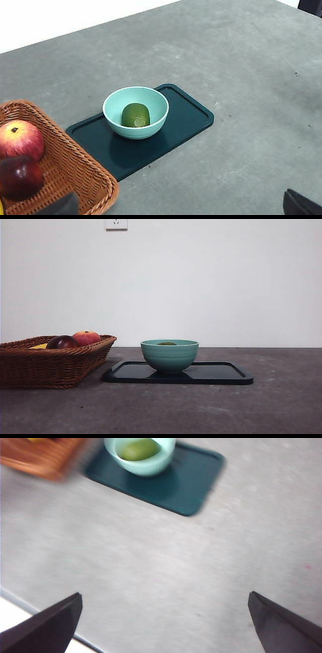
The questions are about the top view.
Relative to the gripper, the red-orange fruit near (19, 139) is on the left.
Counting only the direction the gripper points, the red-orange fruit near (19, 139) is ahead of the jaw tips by 0.316 meters.
